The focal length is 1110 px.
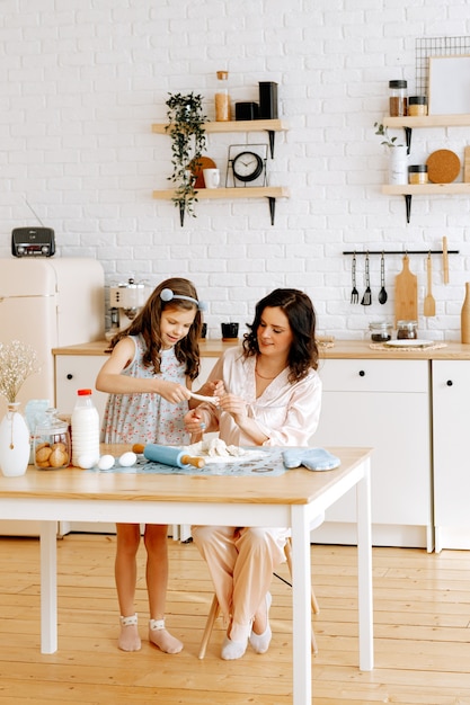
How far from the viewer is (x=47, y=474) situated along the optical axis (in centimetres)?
315

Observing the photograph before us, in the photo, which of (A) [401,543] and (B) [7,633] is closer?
(B) [7,633]

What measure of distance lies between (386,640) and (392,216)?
2.42 meters

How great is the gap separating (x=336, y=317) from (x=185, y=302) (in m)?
2.03

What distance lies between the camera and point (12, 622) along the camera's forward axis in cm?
414

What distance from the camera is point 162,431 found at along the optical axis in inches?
152

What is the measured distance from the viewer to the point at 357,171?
18.4ft

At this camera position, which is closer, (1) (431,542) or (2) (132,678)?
(2) (132,678)

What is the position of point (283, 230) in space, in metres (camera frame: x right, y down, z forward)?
(0.25, -0.63, 5.72)

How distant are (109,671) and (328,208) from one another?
2.84m

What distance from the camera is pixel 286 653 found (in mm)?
3713

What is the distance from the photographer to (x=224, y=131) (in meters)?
5.68

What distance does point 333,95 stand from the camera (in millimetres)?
5590

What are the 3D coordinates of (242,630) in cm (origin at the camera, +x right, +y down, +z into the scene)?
(3, 90, 360)

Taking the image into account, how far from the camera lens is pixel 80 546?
526 centimetres

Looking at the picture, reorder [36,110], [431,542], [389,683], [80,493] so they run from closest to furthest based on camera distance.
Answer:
1. [80,493]
2. [389,683]
3. [431,542]
4. [36,110]

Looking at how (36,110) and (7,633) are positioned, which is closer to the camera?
(7,633)

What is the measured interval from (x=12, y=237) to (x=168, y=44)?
4.21 ft

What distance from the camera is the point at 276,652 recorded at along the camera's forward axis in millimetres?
3721

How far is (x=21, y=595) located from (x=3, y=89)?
9.44 feet

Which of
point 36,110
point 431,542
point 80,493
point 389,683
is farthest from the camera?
point 36,110

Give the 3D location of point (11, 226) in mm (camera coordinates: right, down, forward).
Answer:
(-1223, -689, 6102)

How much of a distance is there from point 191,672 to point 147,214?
9.66ft
